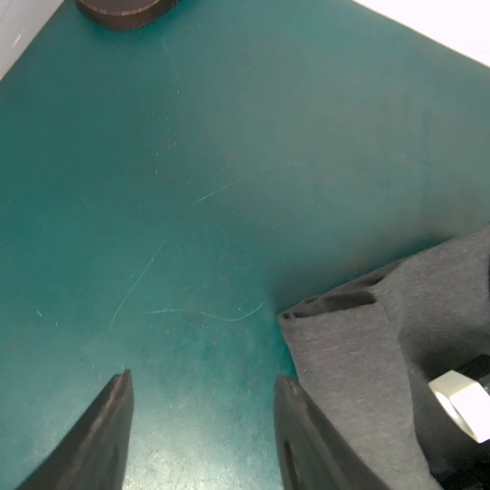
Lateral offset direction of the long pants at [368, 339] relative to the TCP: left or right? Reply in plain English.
With respect to the fingers, the long pants at [368, 339] are located on the right.

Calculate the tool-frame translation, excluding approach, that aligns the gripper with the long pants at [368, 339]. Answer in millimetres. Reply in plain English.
To center the long pants at [368, 339] on the tool axis, the gripper moves 118 mm right and 63 mm down.

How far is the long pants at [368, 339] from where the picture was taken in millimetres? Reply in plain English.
From where the picture was taken, the long pants at [368, 339] are about 200 mm away.

